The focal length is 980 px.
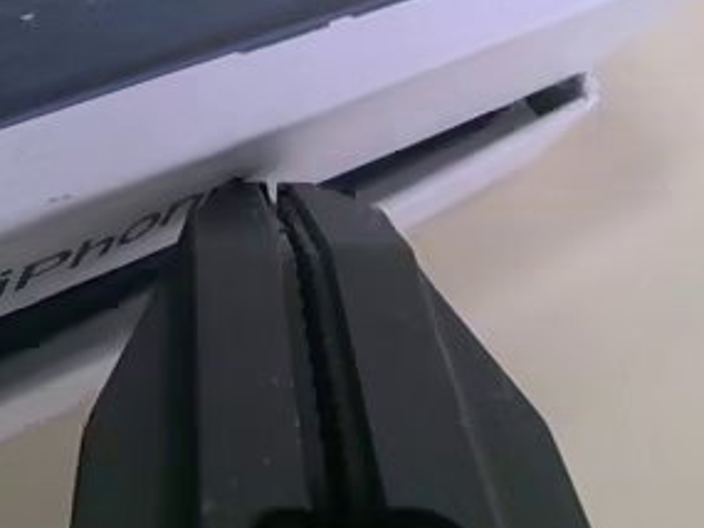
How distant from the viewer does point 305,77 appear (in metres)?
0.096

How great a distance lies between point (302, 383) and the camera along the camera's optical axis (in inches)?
2.80

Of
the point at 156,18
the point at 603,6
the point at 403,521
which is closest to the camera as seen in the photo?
the point at 403,521

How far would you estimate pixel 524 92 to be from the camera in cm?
13.7

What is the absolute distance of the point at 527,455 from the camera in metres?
0.069

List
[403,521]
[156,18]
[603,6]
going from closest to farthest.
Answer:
[403,521]
[156,18]
[603,6]

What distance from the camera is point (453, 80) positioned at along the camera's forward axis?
112 millimetres

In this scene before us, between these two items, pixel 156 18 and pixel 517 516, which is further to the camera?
pixel 156 18

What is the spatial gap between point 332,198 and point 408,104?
2.5 centimetres

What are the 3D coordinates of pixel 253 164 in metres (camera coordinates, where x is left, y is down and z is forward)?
(0.010, -0.010, 0.097)

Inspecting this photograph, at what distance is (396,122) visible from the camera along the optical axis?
11.2 centimetres

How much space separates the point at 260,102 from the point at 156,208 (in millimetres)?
14

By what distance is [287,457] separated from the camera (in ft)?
0.207

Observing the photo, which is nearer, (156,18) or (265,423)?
(265,423)

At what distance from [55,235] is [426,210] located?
0.220 feet

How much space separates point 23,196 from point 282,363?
27mm

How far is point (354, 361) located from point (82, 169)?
0.030 meters

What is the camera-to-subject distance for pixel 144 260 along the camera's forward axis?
0.347ft

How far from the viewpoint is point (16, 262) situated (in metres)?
0.084

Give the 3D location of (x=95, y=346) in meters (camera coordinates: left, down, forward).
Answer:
(0.028, 0.009, 0.105)

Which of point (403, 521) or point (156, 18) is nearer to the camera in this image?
point (403, 521)

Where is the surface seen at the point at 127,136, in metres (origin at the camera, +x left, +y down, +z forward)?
(0.020, -0.011, 0.084)

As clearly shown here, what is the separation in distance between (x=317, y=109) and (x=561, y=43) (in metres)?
0.045
